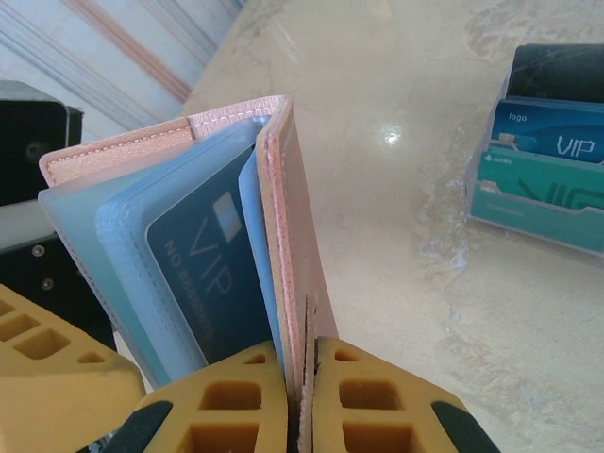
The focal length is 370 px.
the dark blue VIP credit card at (x=203, y=284) L-R distance from jaws = left 0.025 m
fingers to the dark blue VIP credit card at (x=203, y=284) forward along the gripper's axis = 0.007 m
hand-cam up/down offset from the tool axis to the dark blue VIP credit card at (x=203, y=284) = up 0.018 m
